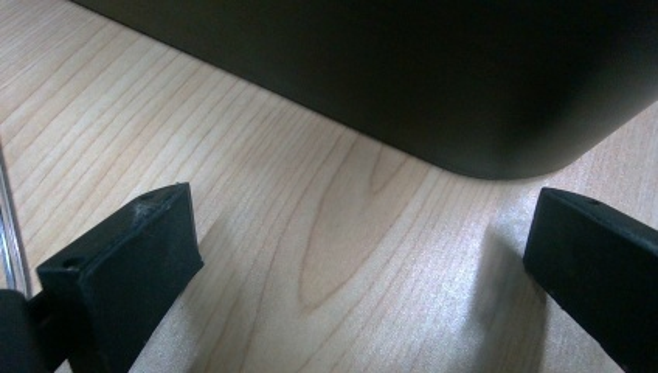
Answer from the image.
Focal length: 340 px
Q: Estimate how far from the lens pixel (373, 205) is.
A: Around 10.2cm.
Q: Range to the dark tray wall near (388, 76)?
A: Around 8.4cm.
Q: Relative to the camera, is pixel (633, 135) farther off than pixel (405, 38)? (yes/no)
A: Yes.
